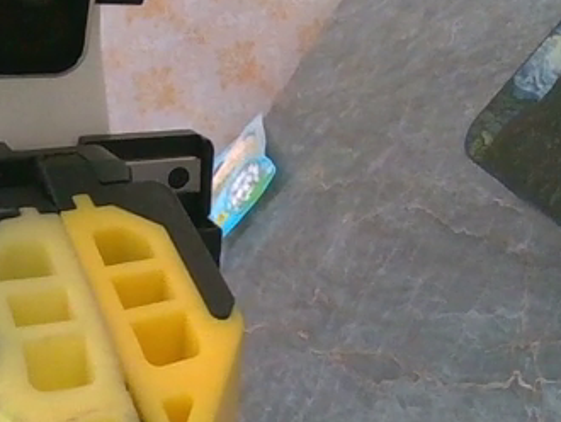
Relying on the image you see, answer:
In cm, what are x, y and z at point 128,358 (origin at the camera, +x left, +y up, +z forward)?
(2.5, -2.4, 10.5)

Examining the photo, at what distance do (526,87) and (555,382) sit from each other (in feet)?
0.383

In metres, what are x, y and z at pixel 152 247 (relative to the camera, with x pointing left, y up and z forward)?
(0.025, -0.007, 0.126)

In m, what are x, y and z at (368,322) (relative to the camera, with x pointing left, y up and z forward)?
(-0.050, -0.064, 0.386)

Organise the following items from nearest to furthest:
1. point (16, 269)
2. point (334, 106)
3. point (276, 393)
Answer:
point (16, 269), point (276, 393), point (334, 106)

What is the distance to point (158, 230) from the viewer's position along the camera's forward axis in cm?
13.1

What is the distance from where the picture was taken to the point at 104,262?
125 millimetres

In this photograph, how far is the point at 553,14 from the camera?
0.402 metres

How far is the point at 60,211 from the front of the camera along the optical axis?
0.127m

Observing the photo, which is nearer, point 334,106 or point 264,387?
point 264,387

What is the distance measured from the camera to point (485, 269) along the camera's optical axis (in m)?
0.338

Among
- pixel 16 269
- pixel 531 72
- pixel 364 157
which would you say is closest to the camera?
pixel 16 269

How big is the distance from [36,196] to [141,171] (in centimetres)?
3.6

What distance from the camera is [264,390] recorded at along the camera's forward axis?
43.4cm

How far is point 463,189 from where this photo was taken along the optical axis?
383 millimetres

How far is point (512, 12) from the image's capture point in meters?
0.435

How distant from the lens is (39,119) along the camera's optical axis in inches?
5.87

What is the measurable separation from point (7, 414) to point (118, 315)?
26mm

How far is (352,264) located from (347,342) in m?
0.057

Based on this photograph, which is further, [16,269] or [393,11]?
[393,11]

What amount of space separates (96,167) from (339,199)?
1.150ft

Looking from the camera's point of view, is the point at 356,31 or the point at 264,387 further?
the point at 356,31

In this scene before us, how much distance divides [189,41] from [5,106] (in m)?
0.597
